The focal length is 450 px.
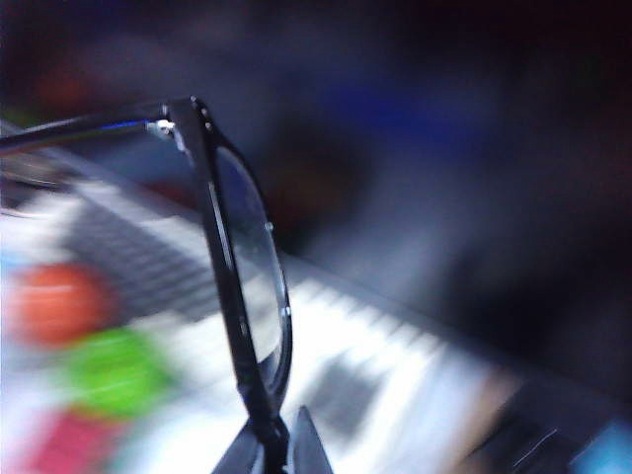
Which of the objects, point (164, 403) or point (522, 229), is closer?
point (522, 229)

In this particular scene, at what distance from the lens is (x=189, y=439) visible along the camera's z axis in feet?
1.262

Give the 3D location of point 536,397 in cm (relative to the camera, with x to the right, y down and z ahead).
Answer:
(18.6, 14.0, 39.1)

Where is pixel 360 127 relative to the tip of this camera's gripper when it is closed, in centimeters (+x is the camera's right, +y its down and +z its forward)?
(2.6, -8.4, 9.9)

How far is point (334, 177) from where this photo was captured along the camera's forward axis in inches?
8.69

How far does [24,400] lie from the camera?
400 mm

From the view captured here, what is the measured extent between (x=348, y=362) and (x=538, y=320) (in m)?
0.203

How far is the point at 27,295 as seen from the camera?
1.225ft

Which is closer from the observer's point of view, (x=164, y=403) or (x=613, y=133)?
(x=613, y=133)

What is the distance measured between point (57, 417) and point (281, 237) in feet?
0.754

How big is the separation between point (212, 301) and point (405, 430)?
20.7 cm

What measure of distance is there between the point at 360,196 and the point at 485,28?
9.6 cm

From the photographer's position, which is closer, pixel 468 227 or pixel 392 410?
pixel 468 227

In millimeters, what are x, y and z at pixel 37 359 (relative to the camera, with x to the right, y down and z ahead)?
(-260, 114, 412)

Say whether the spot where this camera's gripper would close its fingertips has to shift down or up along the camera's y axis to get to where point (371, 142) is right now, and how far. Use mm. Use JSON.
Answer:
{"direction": "up", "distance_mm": 78}

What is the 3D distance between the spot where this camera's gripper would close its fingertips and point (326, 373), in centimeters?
30.8

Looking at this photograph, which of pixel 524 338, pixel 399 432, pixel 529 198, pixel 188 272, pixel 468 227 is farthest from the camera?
pixel 188 272

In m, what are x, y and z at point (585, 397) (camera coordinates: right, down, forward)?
(0.144, 0.089, 0.247)

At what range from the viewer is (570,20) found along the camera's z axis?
0.135 meters

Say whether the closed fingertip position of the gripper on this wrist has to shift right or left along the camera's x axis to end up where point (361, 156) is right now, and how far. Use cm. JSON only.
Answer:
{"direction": "right", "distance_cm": 2.7}

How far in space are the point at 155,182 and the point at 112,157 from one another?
3.8 cm

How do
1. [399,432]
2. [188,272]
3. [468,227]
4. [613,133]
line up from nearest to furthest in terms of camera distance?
[613,133] → [468,227] → [399,432] → [188,272]

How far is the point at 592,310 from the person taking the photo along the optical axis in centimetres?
20.6

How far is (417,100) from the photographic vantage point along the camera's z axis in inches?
6.83

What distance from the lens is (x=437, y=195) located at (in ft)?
0.661

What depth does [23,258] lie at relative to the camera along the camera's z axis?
461 millimetres

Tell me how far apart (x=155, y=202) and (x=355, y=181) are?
176 mm
